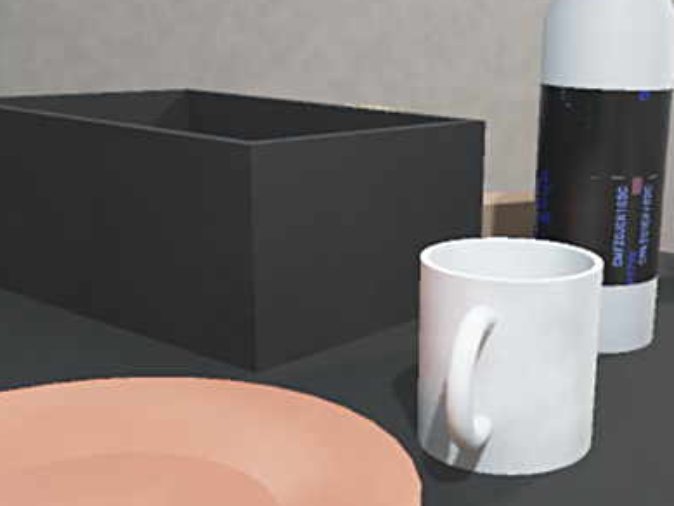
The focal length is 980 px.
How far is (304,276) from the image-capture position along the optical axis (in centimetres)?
54.1

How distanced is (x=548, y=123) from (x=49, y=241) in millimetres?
316

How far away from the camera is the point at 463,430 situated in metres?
0.369

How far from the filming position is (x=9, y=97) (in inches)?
28.57

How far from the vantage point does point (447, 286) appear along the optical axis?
0.399 m

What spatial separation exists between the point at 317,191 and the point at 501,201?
0.701 ft

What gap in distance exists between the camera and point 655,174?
0.535 meters

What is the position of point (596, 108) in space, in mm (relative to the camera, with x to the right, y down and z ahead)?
(140, -79, 521)

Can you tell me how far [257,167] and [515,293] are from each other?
0.172 metres

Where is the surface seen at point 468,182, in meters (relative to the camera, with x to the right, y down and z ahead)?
(0.085, -0.046, 0.637)

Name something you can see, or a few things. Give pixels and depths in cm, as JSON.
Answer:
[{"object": "mug", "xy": [515, 354], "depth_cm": 39.1}]

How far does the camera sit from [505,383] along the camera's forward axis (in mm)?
395

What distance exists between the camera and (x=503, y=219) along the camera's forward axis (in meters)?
0.708

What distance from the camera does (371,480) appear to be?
0.370 metres

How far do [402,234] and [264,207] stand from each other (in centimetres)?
11.4
